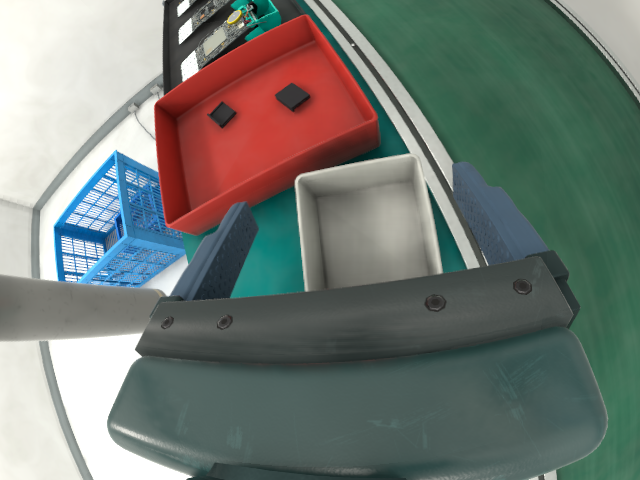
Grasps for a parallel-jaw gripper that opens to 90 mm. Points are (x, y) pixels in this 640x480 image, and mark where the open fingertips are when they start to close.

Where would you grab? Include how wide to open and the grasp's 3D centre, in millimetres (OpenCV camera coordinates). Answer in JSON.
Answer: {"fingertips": [[215, 104], [230, 128]], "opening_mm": 50, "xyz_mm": [-110, -140, 293]}

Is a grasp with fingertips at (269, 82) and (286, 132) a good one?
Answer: No

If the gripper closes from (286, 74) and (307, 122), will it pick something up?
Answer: Yes

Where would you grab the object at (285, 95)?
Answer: [[276, 113], [309, 83]]

